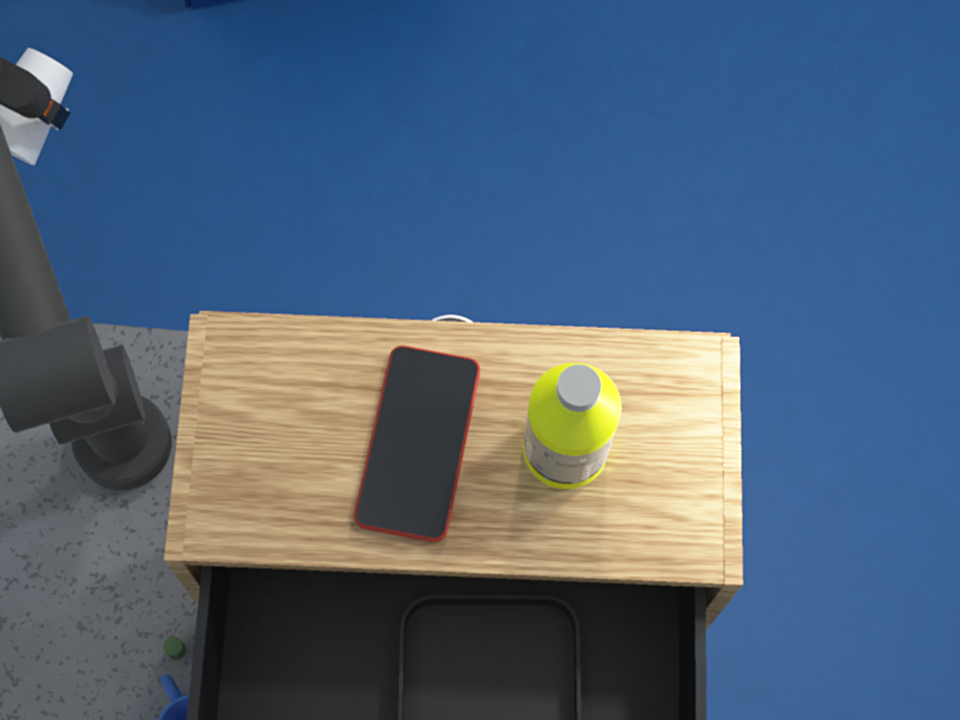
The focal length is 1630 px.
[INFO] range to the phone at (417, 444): 124 cm.
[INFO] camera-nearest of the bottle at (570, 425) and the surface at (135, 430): The bottle at (570, 425).
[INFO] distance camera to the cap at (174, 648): 174 cm.
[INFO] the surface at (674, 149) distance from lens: 299 cm.
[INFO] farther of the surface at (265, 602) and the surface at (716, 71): The surface at (716, 71).
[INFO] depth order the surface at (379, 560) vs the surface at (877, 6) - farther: The surface at (877, 6).
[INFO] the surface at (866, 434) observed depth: 281 cm.
